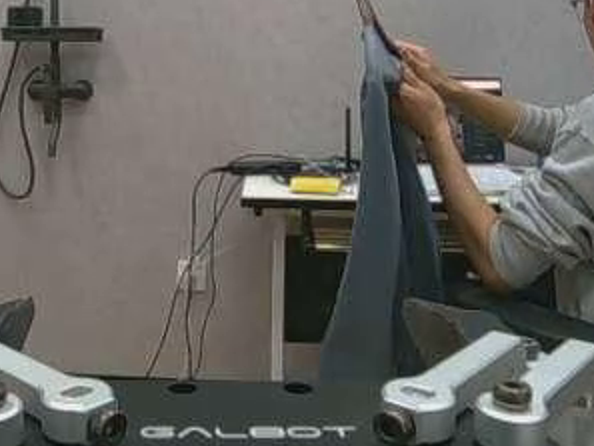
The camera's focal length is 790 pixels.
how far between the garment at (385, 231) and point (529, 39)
The estimated distance from point (529, 39) to the garment at (385, 231) is 53.8 in.
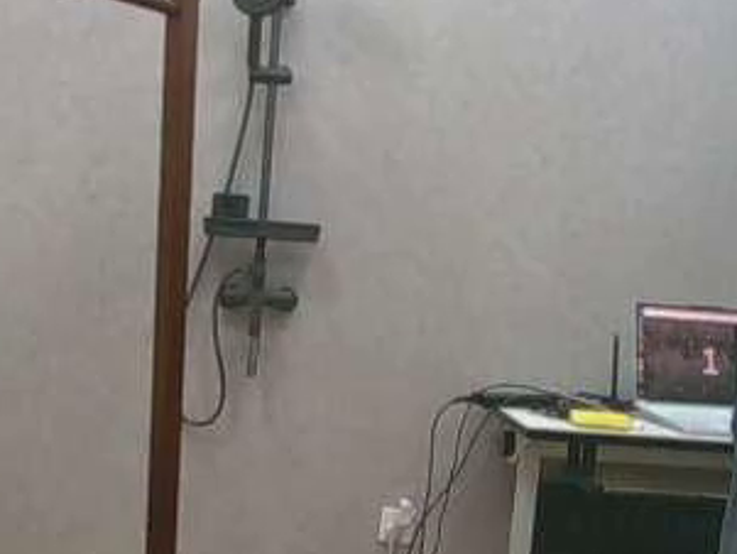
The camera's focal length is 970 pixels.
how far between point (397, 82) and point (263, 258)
The estimated distance from point (263, 258) to point (397, 82) is 21.3 in.
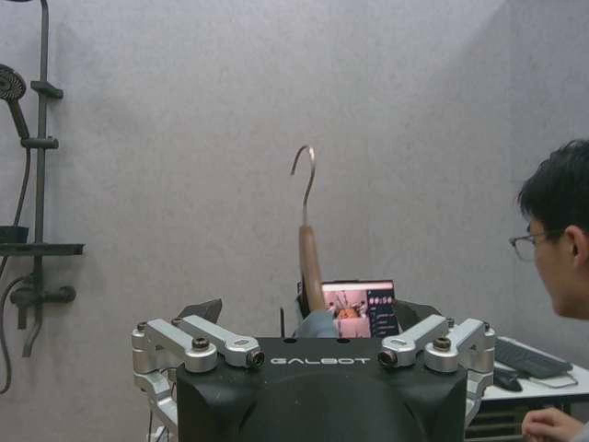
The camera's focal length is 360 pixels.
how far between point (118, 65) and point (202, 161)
The estimated distance from point (202, 161) to point (118, 65) is 18.5 in.
